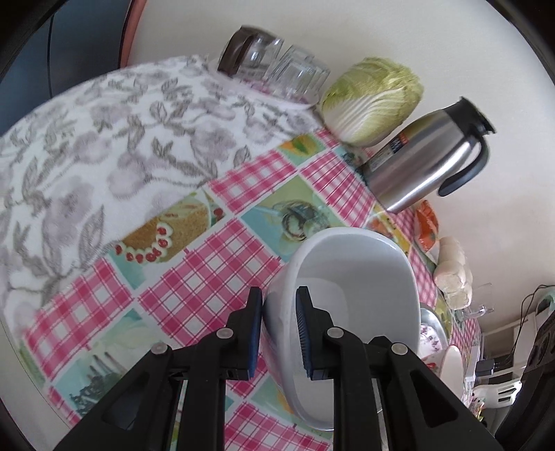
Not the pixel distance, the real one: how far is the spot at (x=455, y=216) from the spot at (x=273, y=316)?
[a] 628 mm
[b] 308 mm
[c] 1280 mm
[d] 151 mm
[a]
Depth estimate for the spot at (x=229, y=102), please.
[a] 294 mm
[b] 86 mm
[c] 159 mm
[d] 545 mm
[a]
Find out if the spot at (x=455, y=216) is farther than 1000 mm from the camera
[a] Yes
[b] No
[b]
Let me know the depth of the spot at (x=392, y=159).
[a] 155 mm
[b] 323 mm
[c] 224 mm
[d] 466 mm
[b]
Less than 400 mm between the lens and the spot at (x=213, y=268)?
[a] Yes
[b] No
[a]
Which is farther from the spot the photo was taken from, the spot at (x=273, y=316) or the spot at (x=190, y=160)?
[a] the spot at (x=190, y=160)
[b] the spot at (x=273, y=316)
[a]
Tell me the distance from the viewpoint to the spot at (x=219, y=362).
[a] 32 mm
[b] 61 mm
[b]
